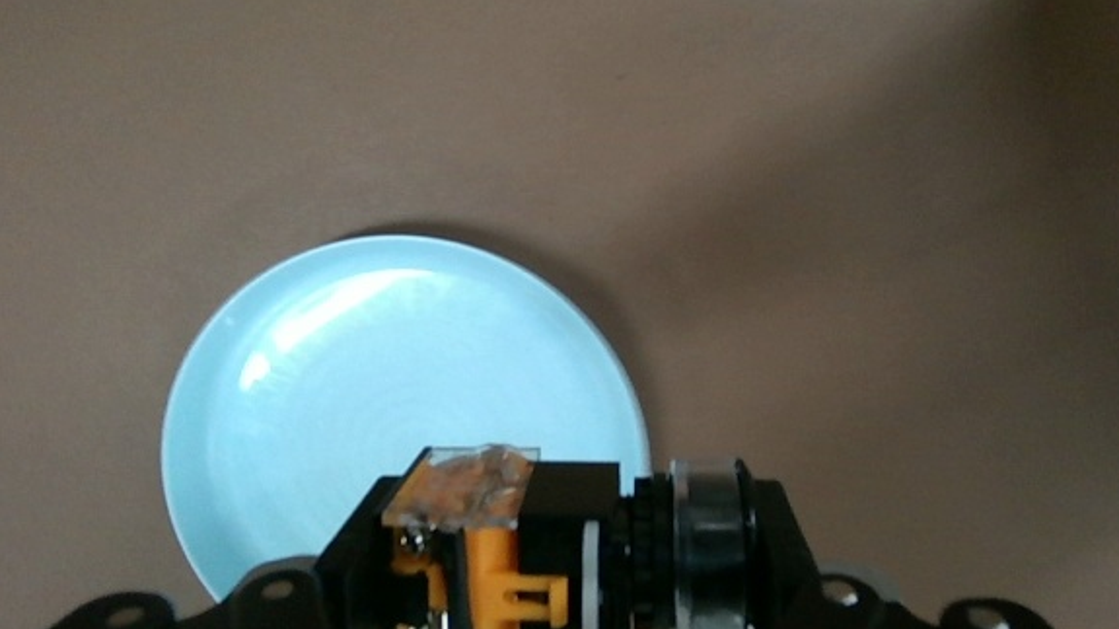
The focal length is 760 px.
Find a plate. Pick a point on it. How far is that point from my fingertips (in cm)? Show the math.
Where the fingertips would meet: pixel (577, 535), depth: about 16.4 cm
Plate: pixel (374, 349), depth: about 28.9 cm
Ahead = object depth - fingertip depth = 28.9 - 16.4 = 12.5 cm
Right of the fingertips: about -8.6 cm
Down from the fingertips: about -2.4 cm
Distance = sqrt(ahead^2 + right^2 + down^2) = sqrt(12.5^2 + (-8.6)^2 + (-2.4)^2) = 15.4 cm
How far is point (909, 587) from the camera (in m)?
0.320
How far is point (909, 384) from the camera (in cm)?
30.7
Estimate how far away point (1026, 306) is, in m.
0.304
